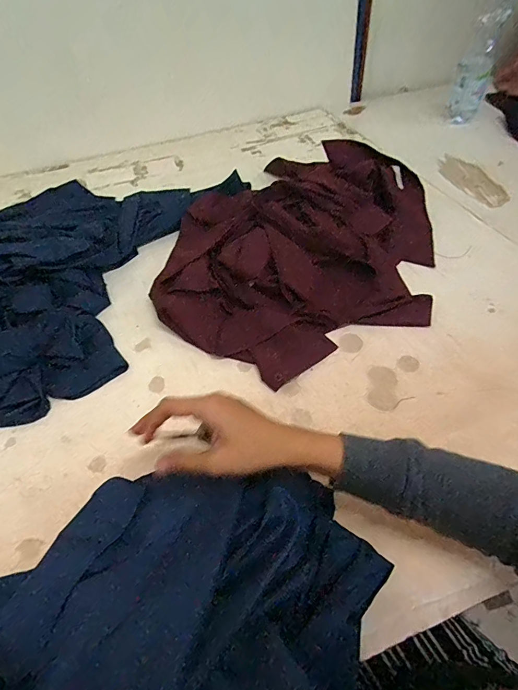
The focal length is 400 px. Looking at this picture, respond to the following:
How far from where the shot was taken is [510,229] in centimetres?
75.8

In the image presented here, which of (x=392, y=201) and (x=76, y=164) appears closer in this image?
(x=392, y=201)

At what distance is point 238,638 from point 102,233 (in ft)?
2.21

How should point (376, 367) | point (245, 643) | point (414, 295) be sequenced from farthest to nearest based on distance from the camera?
point (414, 295) > point (376, 367) > point (245, 643)

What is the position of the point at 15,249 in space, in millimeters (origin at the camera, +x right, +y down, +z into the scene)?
(-409, -160, 666)

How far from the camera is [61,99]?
1038 millimetres

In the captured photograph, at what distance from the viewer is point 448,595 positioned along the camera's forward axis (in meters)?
0.38

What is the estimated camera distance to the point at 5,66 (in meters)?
0.96

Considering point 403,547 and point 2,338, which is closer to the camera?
point 403,547

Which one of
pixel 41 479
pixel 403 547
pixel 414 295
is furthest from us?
pixel 414 295

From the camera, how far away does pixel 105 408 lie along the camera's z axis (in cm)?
54.1

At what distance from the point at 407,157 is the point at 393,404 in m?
1.27

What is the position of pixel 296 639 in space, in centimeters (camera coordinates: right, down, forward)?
(3.3, 25.9, 34.9)

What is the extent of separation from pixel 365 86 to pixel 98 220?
1140 millimetres

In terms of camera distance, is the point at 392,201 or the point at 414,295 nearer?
the point at 414,295

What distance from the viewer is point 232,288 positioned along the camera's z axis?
61.5 centimetres

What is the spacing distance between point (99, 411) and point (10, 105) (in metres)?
0.94

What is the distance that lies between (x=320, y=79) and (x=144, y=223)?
2.645 ft

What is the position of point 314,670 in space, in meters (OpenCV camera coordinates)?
(0.047, 0.277, 0.337)

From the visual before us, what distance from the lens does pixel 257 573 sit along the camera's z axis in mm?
372

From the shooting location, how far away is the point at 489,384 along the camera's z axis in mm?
536

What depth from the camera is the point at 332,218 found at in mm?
671

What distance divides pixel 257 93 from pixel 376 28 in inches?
15.75
